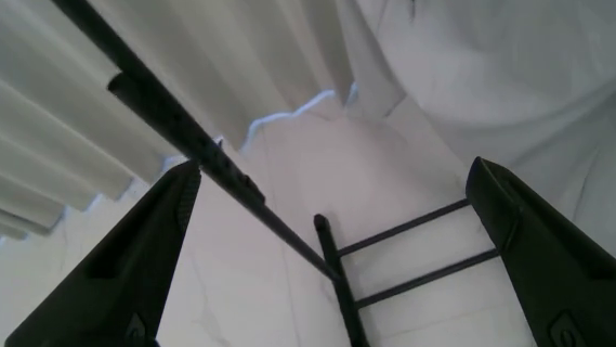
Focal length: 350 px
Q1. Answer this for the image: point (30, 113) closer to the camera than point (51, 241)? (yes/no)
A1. Yes.

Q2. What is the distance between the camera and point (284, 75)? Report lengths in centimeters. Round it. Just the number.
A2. 117

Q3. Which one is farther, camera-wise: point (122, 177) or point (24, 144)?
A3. point (122, 177)

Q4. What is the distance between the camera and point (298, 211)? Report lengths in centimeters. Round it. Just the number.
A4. 107

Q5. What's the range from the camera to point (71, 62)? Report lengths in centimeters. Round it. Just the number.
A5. 97

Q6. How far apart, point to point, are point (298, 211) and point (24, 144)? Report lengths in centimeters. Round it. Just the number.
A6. 88

